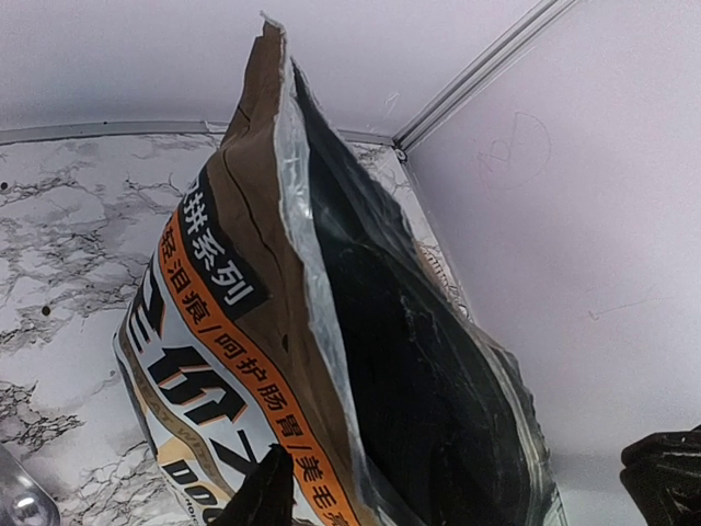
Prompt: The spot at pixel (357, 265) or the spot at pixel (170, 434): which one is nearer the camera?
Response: The spot at pixel (357, 265)

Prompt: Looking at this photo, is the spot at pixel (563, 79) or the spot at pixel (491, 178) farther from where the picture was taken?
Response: The spot at pixel (491, 178)

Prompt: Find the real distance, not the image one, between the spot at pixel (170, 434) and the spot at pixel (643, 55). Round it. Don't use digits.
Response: Sixty-eight centimetres

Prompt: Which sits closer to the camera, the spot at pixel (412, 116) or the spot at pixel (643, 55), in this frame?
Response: The spot at pixel (643, 55)

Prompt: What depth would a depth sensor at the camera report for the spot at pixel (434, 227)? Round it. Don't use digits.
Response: Seventy centimetres

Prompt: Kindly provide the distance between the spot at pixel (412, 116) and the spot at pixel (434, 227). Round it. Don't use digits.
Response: Twenty-two centimetres

